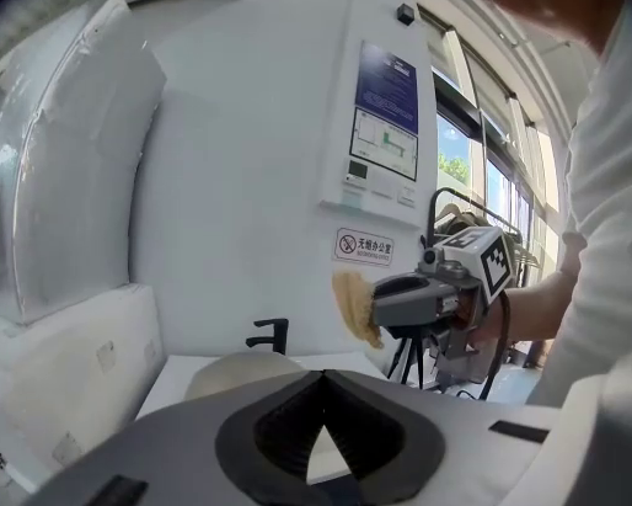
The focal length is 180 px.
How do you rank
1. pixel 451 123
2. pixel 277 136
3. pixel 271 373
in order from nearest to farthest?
pixel 271 373 < pixel 277 136 < pixel 451 123

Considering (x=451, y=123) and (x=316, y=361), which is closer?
(x=316, y=361)

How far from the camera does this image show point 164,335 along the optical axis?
18.96 inches

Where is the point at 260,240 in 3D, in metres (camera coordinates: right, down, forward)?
(-0.178, -0.041, 0.579)

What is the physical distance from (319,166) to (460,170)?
4.826 feet

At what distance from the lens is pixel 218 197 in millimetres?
533

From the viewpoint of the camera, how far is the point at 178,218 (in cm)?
49.9

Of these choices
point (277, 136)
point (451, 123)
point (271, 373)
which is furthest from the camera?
point (451, 123)

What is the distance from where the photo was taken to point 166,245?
48.9cm

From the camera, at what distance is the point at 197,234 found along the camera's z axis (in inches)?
20.44

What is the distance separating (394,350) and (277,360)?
1.825 feet

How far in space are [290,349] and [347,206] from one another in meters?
0.542

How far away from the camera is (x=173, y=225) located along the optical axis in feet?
1.622

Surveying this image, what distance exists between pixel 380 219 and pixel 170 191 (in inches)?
28.63

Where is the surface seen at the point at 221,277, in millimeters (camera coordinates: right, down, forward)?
(-298, 73, 547)

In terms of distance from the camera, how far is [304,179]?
23.86 inches

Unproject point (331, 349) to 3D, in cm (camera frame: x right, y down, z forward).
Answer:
(5.9, 37.3, 65.5)

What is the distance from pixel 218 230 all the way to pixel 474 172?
2.007 meters

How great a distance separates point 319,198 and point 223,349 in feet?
1.982

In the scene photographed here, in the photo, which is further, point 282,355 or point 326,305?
point 326,305

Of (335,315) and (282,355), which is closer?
(282,355)

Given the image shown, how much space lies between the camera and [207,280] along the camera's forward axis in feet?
1.746

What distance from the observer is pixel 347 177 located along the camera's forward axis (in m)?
0.609
